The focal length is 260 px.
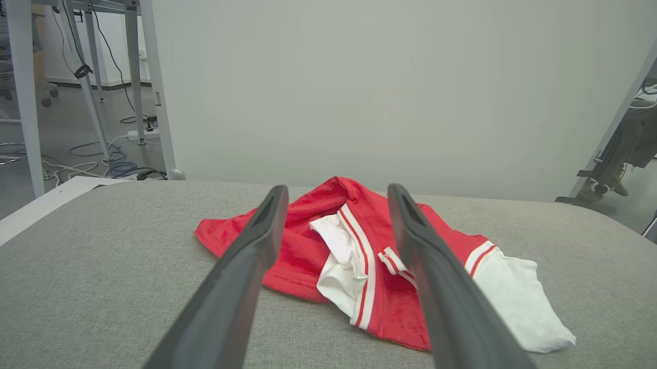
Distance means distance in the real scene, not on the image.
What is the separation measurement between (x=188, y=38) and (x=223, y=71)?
0.323ft

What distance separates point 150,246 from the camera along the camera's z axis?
296 millimetres

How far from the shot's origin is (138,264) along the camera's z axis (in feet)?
0.89

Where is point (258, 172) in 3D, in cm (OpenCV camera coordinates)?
(-19.6, -3.6, 71.2)

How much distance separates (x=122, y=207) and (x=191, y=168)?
36.8cm

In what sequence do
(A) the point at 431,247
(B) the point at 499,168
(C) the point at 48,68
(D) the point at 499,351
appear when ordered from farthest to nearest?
(C) the point at 48,68
(B) the point at 499,168
(A) the point at 431,247
(D) the point at 499,351

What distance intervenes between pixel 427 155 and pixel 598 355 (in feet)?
1.69

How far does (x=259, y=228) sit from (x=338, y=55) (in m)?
0.57

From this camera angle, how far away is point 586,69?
57.6 centimetres

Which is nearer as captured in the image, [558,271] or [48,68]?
[558,271]

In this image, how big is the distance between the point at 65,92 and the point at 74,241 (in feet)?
9.77

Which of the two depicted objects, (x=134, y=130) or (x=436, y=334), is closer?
(x=436, y=334)

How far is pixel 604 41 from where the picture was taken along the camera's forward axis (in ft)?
1.78

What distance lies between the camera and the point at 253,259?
0.236 ft

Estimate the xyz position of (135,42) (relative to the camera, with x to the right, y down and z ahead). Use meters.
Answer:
(-0.912, -0.672, 1.133)

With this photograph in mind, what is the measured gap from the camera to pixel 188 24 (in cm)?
53.1

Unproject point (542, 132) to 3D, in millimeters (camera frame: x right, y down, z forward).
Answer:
(568, -139, 653)

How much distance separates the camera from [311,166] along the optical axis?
0.70 meters

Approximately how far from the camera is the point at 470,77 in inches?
23.09

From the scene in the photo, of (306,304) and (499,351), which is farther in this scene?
(306,304)

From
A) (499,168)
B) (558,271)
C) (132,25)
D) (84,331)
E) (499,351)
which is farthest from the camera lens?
(132,25)

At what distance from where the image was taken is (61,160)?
1139mm

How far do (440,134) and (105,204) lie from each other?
27.79 inches
